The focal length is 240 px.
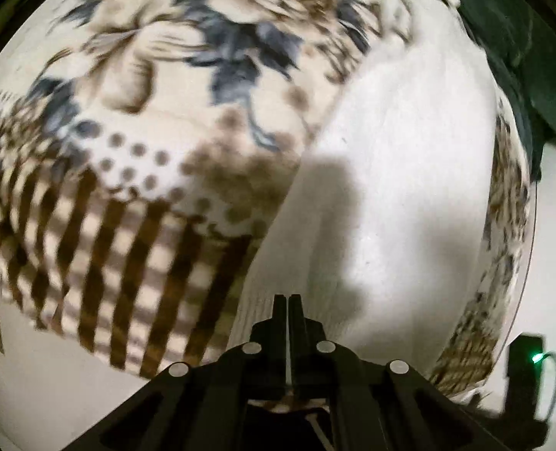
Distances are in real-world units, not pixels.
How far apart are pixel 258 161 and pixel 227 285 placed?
0.08 metres

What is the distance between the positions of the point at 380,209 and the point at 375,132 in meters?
0.06

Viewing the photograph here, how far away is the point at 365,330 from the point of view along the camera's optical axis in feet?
0.57

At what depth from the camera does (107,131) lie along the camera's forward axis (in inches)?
4.56

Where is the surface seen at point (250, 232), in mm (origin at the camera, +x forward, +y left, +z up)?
(146, 17, -4)

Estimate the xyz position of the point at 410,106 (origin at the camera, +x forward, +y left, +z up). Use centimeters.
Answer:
(17.2, -12.0, 11.2)

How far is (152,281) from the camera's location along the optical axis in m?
0.13

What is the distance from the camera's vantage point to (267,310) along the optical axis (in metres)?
0.15

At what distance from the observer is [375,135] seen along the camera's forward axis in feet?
0.54

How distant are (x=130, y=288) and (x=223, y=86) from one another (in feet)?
0.47

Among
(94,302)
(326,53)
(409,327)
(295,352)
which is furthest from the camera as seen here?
(409,327)

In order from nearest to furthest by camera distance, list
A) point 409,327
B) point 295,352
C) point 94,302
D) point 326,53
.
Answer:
point 295,352
point 94,302
point 326,53
point 409,327

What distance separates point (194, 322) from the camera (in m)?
0.14

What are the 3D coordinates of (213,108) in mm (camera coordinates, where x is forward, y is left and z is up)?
(135, 42, 76)

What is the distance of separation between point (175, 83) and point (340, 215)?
148 millimetres

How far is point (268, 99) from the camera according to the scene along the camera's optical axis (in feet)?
0.47

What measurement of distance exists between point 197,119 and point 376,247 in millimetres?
157

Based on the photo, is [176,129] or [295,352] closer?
[295,352]

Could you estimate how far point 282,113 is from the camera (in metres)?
0.15

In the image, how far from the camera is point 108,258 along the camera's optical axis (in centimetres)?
12.0

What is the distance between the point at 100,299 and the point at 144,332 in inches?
1.48

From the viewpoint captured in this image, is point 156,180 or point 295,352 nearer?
point 295,352
